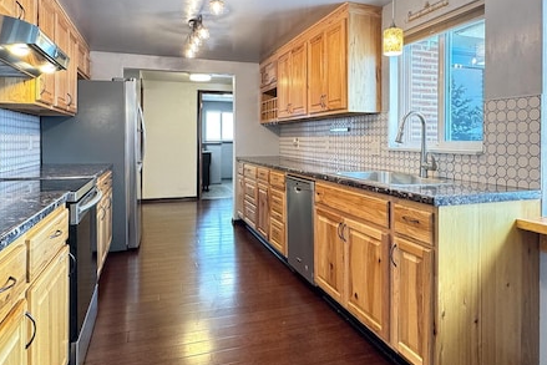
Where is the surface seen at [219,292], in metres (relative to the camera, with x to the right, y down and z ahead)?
(-0.39, 0.80, 2.88)

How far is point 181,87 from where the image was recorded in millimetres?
6907

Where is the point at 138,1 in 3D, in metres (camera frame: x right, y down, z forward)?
(-1.04, -1.41, 2.85)

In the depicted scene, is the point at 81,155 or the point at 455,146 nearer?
the point at 455,146

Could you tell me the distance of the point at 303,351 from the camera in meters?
2.10

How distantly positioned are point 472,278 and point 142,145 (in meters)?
3.57

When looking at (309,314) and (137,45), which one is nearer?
(309,314)

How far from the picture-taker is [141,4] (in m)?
2.90

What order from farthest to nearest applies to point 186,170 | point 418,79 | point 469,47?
point 186,170
point 418,79
point 469,47

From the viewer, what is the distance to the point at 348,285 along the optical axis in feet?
7.67

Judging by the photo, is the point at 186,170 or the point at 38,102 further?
the point at 186,170

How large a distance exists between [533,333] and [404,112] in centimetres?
163

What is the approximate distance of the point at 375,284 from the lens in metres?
2.06

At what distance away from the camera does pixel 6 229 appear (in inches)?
42.7

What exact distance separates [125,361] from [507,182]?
218cm

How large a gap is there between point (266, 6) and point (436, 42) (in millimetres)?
1341

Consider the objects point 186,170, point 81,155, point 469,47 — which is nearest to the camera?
point 469,47

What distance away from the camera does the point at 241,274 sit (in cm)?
323

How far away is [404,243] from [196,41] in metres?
2.64

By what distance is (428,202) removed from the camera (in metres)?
1.63

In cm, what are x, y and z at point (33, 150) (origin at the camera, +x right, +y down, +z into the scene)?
(-212, -30, 340)

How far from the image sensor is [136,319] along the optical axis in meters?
2.50

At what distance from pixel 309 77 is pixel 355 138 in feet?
2.39
